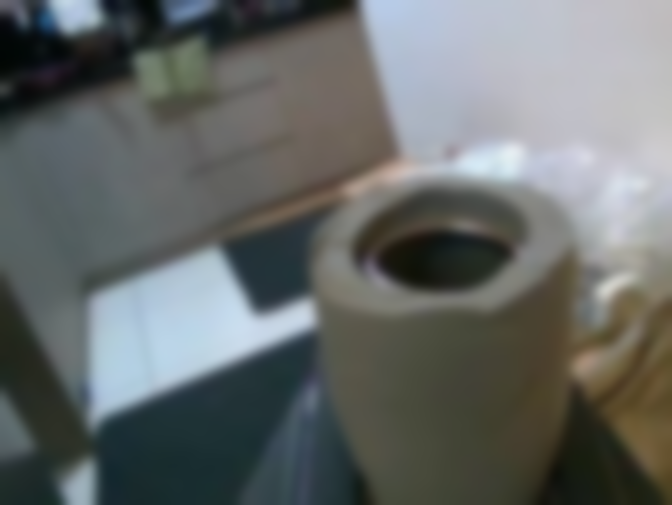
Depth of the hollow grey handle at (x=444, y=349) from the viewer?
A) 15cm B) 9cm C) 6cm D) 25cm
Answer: C)
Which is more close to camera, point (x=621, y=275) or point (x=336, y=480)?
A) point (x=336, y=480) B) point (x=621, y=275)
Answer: A)
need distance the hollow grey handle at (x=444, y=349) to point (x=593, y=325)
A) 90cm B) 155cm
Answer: A)
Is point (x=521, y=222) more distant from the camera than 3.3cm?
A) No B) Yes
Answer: B)
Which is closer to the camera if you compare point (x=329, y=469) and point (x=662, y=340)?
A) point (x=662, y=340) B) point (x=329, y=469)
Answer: B)
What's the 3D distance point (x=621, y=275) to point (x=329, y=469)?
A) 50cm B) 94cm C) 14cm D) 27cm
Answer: B)
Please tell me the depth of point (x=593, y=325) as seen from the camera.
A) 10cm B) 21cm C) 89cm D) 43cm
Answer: C)
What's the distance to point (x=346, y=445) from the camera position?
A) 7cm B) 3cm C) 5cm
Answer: A)
